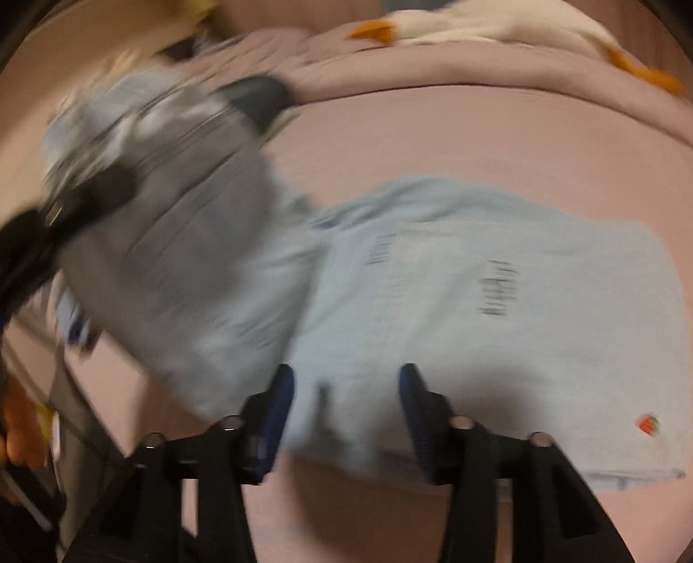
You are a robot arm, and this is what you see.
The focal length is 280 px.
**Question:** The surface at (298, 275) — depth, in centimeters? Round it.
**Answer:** Its depth is about 17 centimeters.

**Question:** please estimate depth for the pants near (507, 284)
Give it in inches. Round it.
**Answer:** Somewhere near 5 inches.

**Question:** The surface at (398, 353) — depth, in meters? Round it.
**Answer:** Approximately 0.14 meters.

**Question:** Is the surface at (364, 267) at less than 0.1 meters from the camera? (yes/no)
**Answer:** No.

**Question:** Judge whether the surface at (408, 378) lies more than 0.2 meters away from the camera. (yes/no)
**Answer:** No.

